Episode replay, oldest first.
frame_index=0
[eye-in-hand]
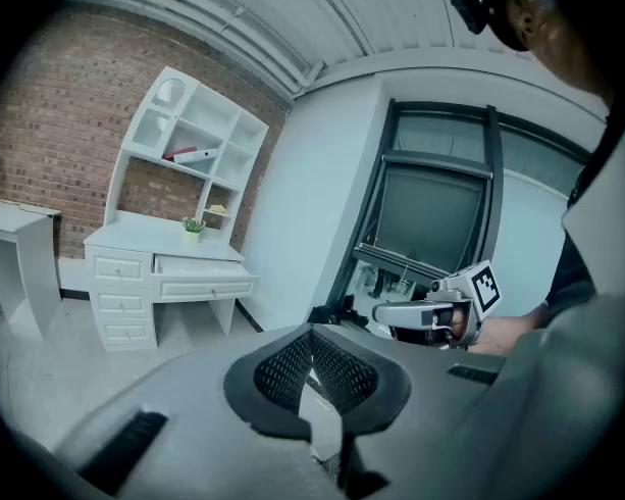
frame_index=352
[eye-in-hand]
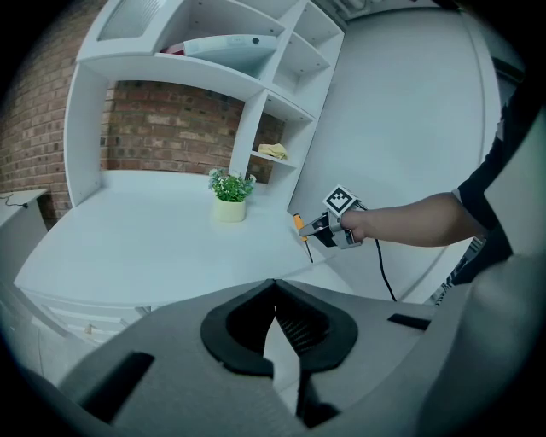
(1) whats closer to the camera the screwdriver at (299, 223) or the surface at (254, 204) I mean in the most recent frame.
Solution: Pretty sure it's the screwdriver at (299, 223).
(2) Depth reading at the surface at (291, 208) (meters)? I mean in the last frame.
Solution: The depth is 1.177 meters.
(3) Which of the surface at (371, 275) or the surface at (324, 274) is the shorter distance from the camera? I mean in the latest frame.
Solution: The closer one is the surface at (324, 274).
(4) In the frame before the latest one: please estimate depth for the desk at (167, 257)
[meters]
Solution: Around 0.718 meters.
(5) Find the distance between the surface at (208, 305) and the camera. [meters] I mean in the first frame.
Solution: About 1.472 meters.
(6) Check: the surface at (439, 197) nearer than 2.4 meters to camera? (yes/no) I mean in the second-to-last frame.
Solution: Yes
